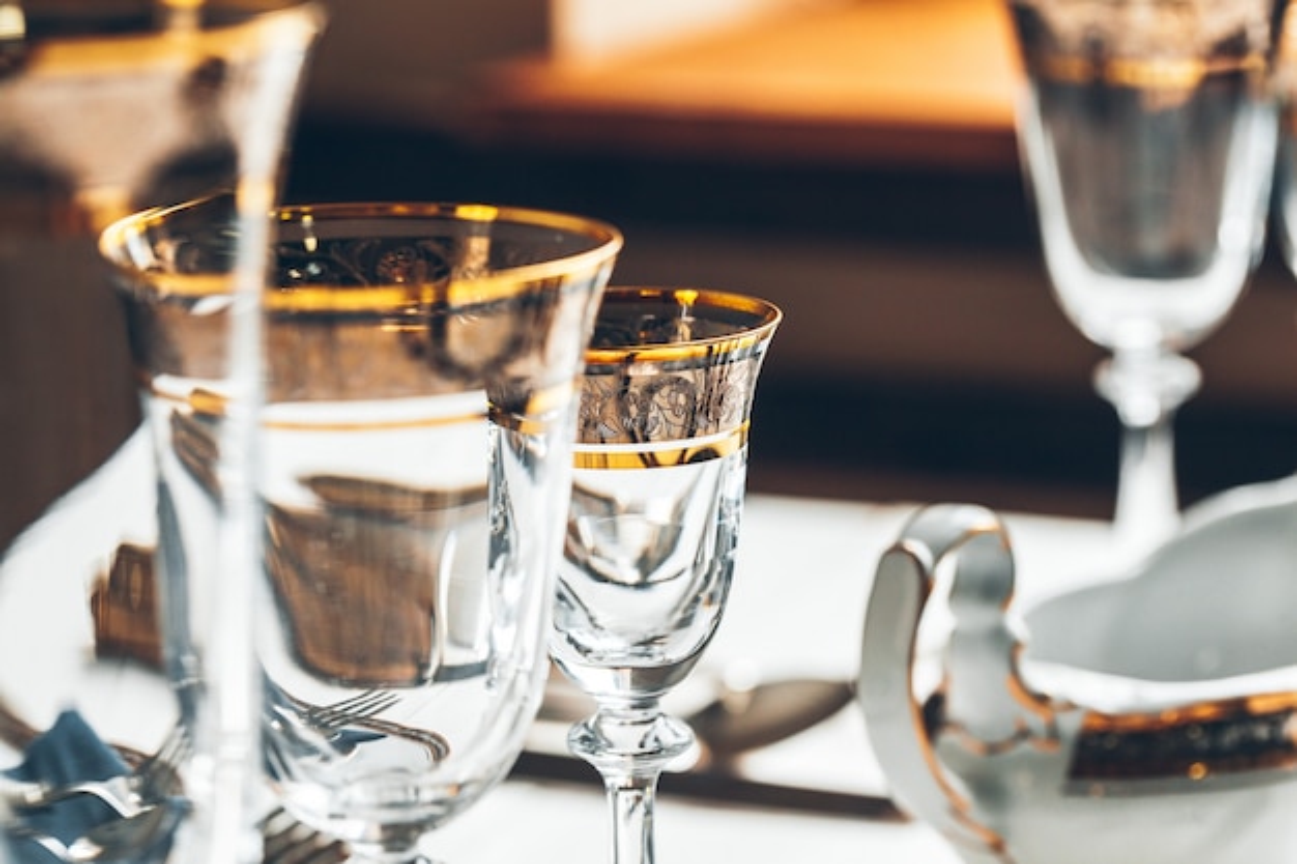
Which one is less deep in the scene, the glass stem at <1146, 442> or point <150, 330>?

point <150, 330>

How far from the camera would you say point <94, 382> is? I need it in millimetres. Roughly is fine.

564

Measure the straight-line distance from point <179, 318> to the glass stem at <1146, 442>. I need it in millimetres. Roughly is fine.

451

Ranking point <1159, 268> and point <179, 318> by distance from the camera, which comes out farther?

point <1159, 268>

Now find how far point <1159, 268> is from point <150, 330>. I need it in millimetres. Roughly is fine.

423

